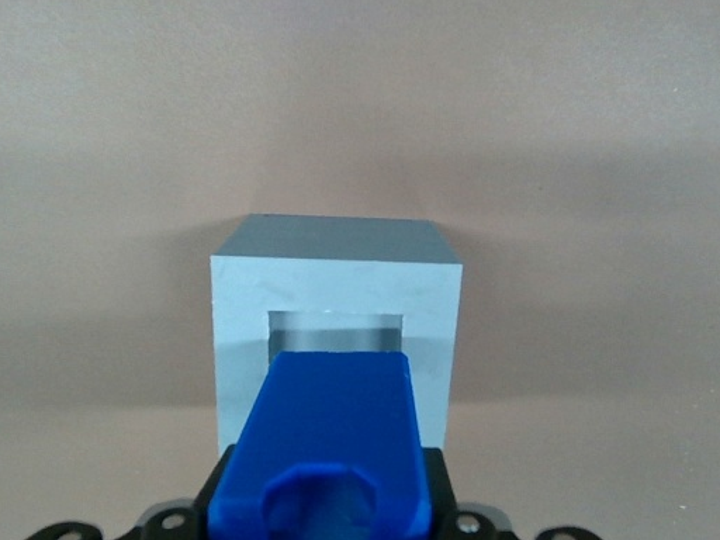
How far does the camera sit from point (x=310, y=391)?
About 15.0 cm from the camera.
Is point (x=315, y=402) less than 28 cm away from where the picture was taken? Yes or no?
yes
is point (x=269, y=217) behind point (x=163, y=478) depth-wise
Yes or no?
no
Find the depth of point (x=328, y=288).
It's roughly 19.7 cm from the lens.
